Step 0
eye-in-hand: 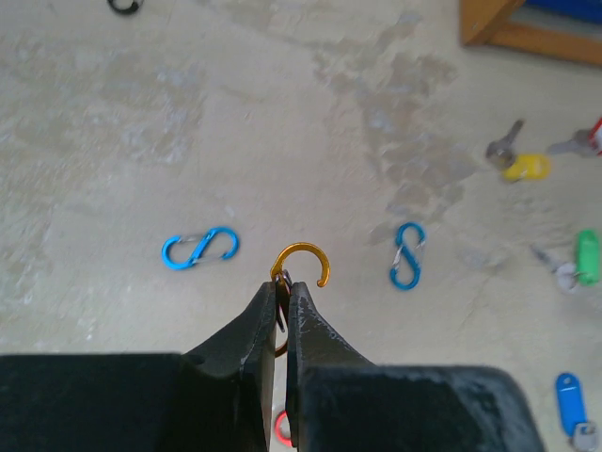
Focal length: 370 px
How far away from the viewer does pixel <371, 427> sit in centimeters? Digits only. 2.9
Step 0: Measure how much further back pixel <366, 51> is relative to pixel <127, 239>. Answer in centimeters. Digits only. 5.3
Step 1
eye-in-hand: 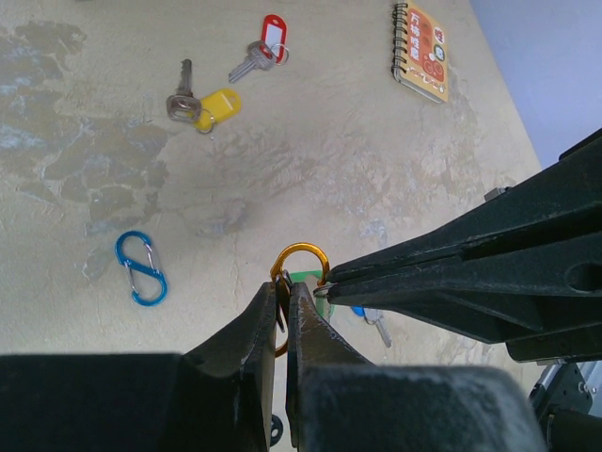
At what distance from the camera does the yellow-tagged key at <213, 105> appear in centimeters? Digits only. 28.7
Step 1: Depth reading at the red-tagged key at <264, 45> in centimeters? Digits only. 32.0
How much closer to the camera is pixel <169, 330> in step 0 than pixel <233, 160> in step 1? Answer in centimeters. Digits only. 4.7
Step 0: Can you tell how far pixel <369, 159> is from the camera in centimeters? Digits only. 28.8
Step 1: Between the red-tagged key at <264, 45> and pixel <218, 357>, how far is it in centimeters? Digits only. 31.0
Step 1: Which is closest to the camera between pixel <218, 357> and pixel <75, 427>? pixel <75, 427>
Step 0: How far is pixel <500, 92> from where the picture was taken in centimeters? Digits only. 31.9
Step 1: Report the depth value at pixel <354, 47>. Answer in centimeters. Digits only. 38.1
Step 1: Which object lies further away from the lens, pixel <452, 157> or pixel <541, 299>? pixel <452, 157>
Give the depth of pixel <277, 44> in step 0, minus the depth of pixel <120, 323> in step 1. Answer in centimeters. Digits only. 5.4
